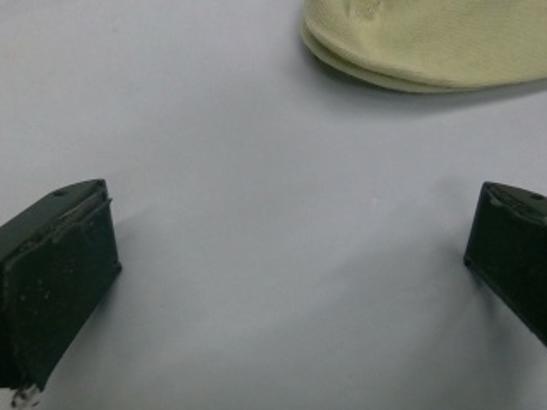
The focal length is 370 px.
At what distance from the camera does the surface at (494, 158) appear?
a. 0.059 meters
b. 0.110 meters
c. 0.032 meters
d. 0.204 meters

b

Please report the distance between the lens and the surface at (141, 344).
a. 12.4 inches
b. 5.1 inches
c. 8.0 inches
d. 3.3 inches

d

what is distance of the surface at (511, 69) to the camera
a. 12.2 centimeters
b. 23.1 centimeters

a

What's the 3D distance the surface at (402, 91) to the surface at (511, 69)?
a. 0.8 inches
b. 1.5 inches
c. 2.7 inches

b

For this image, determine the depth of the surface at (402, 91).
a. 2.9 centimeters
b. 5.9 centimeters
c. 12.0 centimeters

c

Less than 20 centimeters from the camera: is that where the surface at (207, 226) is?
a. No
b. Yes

b

